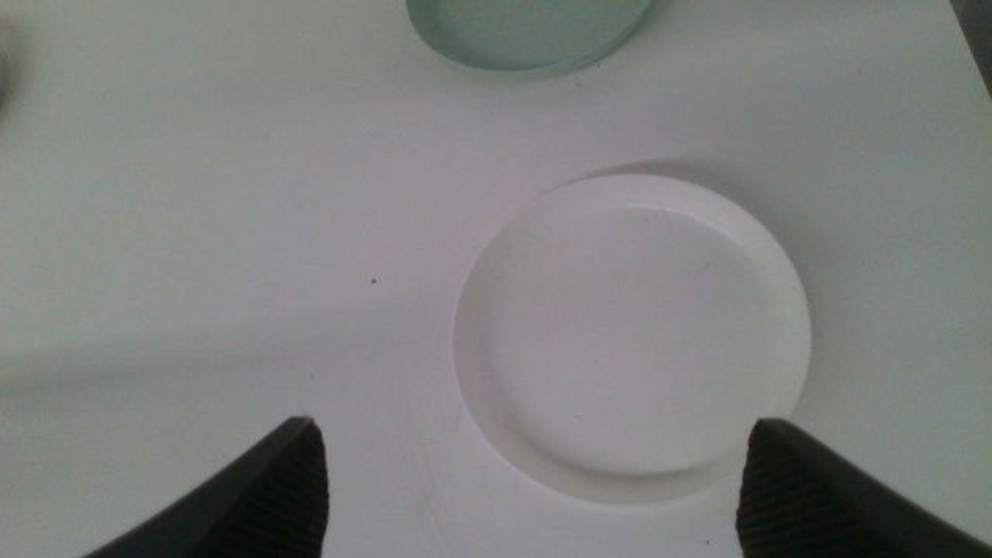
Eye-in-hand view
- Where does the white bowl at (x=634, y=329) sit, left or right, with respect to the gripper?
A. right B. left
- A
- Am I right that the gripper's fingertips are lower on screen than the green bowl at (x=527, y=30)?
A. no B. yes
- B
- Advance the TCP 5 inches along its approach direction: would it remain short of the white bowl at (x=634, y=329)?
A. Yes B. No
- A
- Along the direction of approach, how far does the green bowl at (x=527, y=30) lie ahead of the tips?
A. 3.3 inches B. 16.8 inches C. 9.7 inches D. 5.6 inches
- B
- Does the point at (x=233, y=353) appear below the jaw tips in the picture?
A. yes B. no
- B
